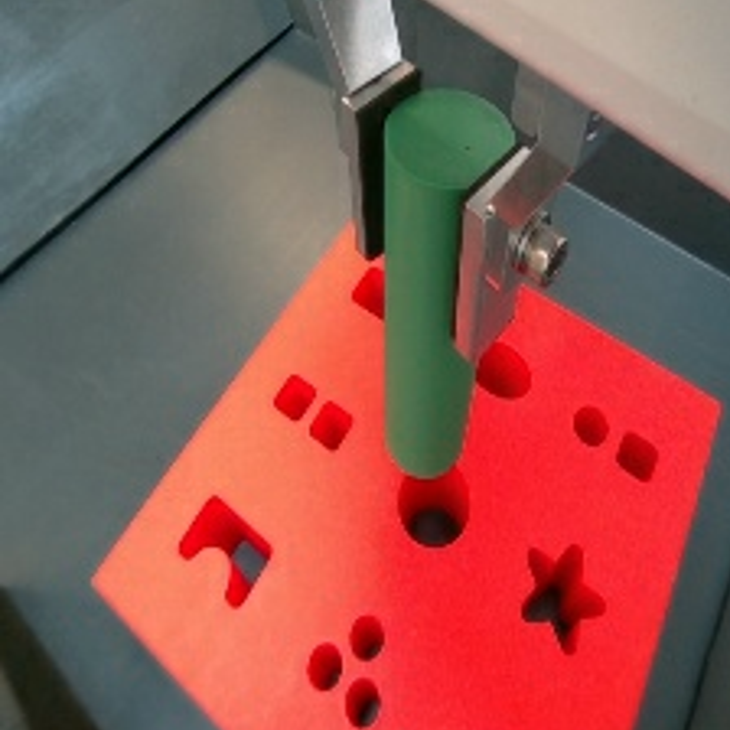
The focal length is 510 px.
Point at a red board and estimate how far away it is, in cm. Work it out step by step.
Location: (281, 571)
Edge pixels: (174, 469), (662, 621)
Size in pixels = √((662 − 174)² + (621 − 469)²) = 511 px
Actual size ≈ 24.0 cm
Distance = focal length × actual size ÷ size in pixels = 510 × 24.0 ÷ 511 = 24.0 cm
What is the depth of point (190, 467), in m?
0.260
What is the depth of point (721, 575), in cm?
27.9
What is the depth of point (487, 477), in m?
0.253
